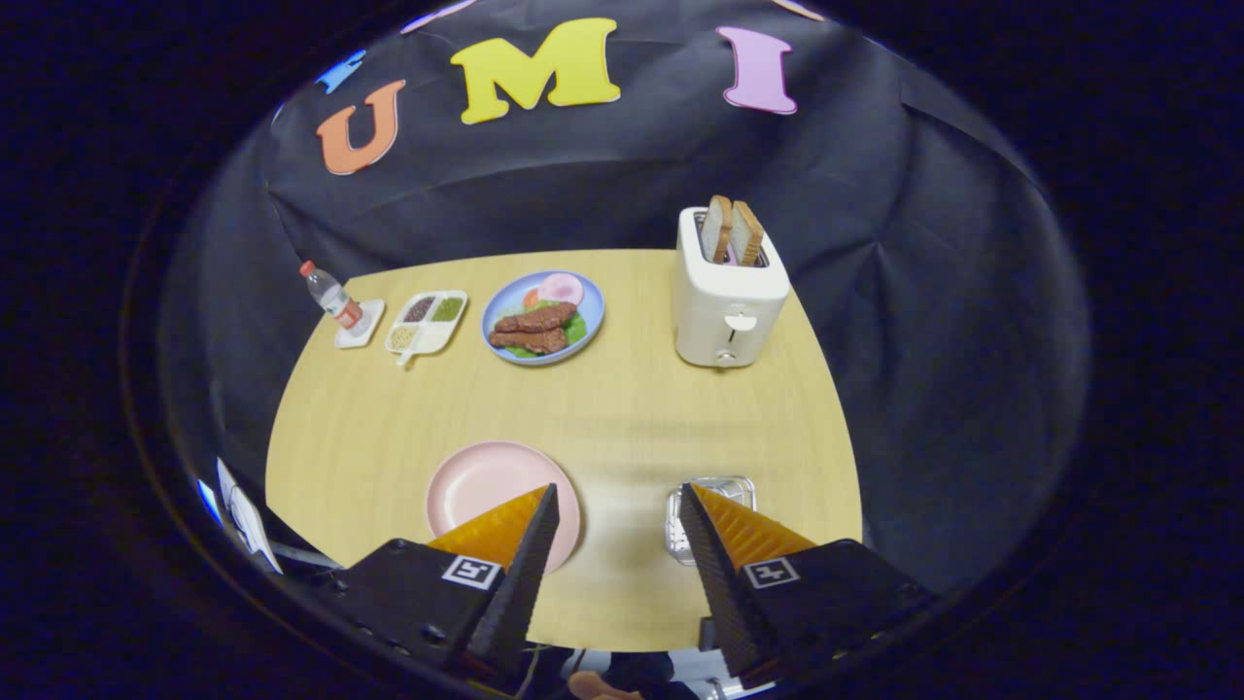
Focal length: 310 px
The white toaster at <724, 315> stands 17 cm high.
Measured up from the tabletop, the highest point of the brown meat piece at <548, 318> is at 5 cm.
